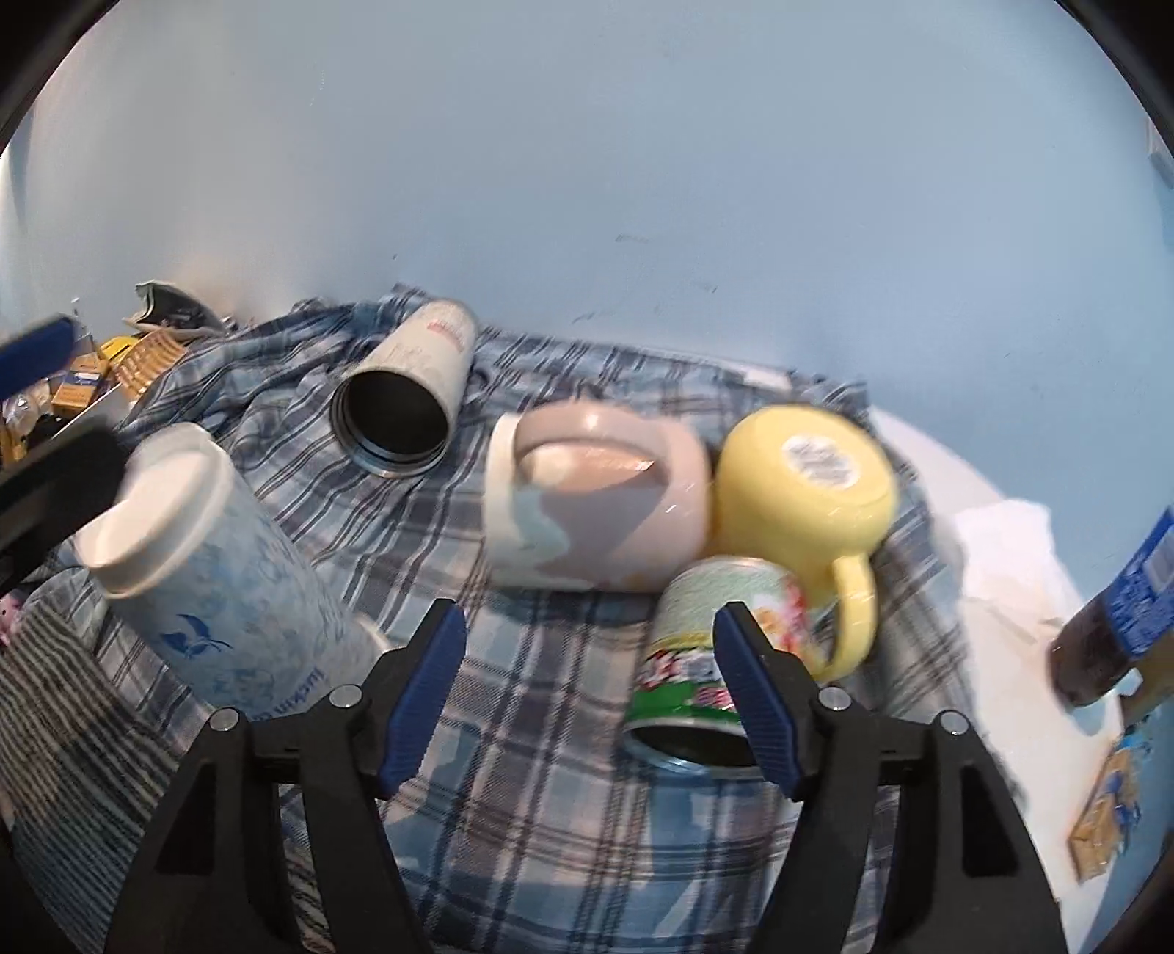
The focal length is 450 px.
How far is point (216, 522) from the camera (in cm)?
8.4
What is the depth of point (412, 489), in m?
0.272
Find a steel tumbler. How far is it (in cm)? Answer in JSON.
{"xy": [400, 401], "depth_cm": 29.0}
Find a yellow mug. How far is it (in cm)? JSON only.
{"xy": [804, 485], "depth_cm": 15.5}
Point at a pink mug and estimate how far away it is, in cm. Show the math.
Pixel: (595, 500)
Opposite edges: (484, 493), (709, 498)
Apparent span = sqrt((709 - 484)^2 + (498 - 493)^2) = 225 px
Physical span ≈ 8.9 cm
Depth = focal length * physical span / apparent span = 450 * 8.9 / 225 = 17.8 cm
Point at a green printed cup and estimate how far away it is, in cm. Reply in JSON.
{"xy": [698, 661], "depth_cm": 13.4}
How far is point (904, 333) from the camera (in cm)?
34.6
